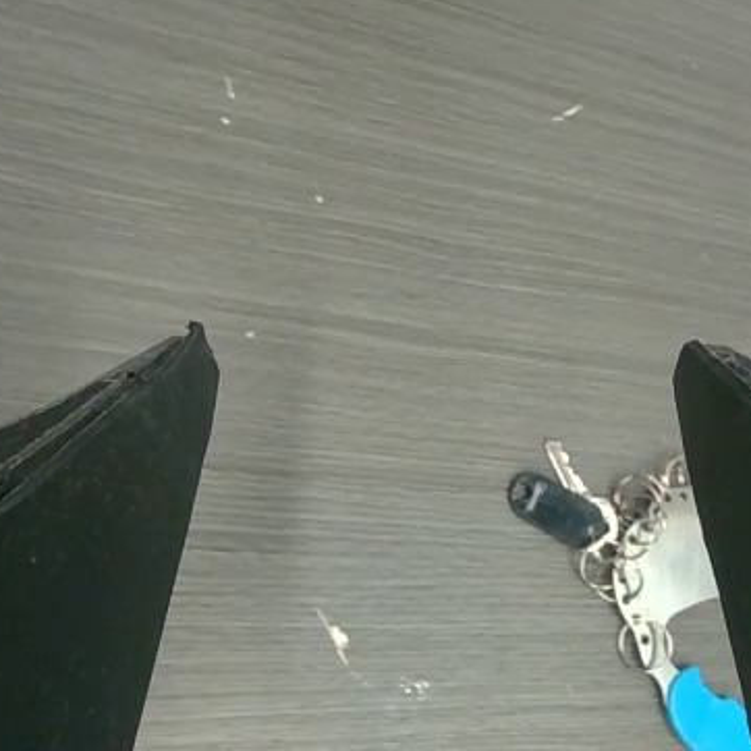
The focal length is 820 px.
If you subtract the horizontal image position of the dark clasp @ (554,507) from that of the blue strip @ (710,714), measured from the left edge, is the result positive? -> yes
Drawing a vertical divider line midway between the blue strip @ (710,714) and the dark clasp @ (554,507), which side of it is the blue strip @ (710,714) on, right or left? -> right
